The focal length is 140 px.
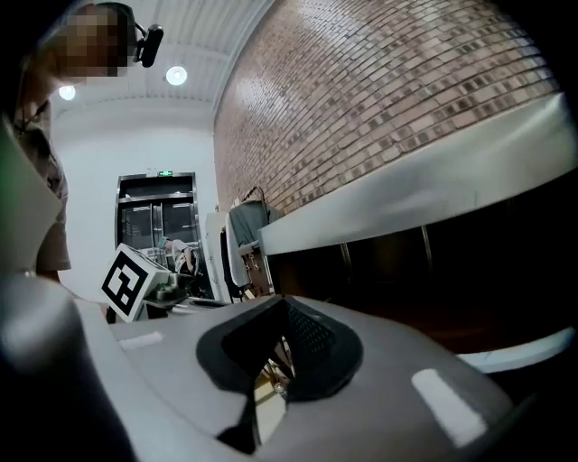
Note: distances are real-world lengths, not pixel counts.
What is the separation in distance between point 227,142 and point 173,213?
6.674 ft

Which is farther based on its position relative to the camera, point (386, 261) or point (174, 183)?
point (174, 183)

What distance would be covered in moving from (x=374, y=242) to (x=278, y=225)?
45.8 centimetres

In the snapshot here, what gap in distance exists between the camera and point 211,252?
7.024 feet

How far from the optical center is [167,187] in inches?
103.28

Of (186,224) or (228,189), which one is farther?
(186,224)

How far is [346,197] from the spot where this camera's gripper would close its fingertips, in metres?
0.152

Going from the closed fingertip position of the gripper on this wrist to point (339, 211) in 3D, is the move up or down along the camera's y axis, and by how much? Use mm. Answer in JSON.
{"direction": "up", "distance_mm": 77}

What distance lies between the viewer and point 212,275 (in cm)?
248.9

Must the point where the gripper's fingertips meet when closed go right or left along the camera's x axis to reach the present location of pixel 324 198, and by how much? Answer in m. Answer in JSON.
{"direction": "right", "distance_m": 0.068}

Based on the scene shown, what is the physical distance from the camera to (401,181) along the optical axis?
122mm

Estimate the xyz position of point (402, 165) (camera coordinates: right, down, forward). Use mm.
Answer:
(130, -70, 117)

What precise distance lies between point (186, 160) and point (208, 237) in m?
2.355

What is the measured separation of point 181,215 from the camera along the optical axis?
2.793 m

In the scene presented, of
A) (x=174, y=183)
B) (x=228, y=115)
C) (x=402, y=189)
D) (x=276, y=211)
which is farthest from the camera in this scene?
(x=174, y=183)

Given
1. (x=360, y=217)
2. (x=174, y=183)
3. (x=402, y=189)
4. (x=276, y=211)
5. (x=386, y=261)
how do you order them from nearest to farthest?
1. (x=402, y=189)
2. (x=360, y=217)
3. (x=386, y=261)
4. (x=276, y=211)
5. (x=174, y=183)

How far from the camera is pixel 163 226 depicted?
2.481 m

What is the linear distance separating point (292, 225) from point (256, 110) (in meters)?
1.823

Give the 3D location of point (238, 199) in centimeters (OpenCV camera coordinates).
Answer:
(-71.2, -42.5, 199.0)

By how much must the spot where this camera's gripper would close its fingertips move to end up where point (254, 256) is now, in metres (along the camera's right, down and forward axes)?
(-0.110, 0.054, 0.388)

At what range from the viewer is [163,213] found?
2527 millimetres

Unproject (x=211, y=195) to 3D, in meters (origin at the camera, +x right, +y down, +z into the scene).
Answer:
(-1.873, -0.823, 3.170)

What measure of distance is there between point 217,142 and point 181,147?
3.332ft

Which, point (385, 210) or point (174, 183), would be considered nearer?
point (385, 210)

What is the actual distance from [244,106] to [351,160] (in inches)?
79.47

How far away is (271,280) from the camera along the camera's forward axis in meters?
0.374

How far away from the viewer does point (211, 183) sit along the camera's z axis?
3.222m
